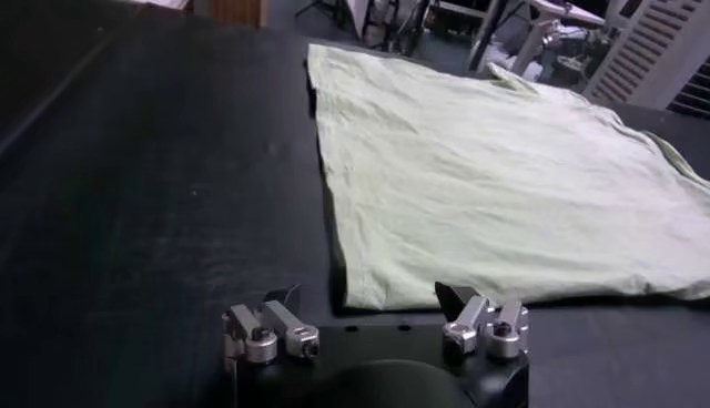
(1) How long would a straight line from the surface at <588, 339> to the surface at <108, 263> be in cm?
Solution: 32.7 cm.
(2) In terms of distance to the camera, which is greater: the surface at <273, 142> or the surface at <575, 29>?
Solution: The surface at <575, 29>.
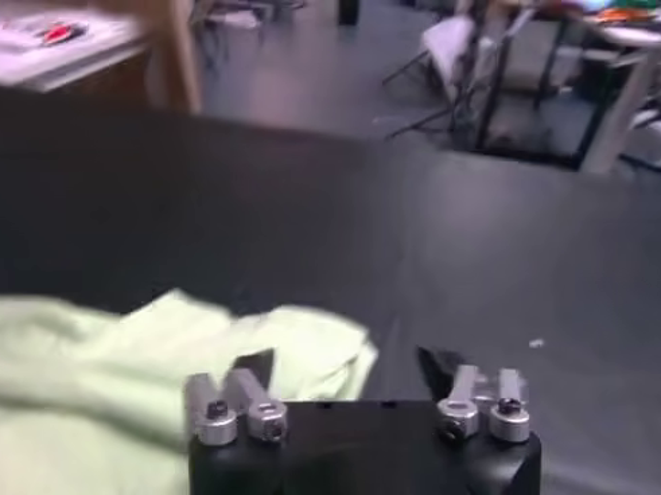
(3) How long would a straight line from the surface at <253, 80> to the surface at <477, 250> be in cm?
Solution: 313.7 cm.
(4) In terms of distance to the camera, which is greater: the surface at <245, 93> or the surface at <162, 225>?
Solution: The surface at <245, 93>.
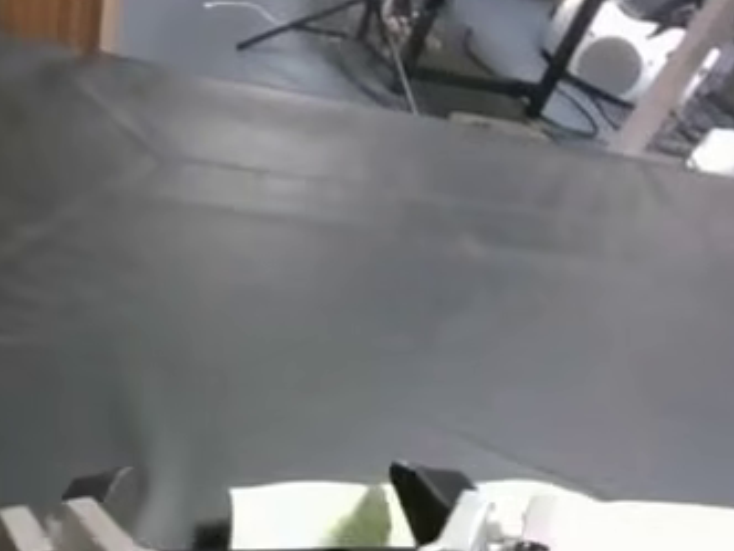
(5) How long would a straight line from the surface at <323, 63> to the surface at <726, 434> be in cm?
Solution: 215.4 cm.
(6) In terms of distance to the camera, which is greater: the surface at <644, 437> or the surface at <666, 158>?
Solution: The surface at <666, 158>.
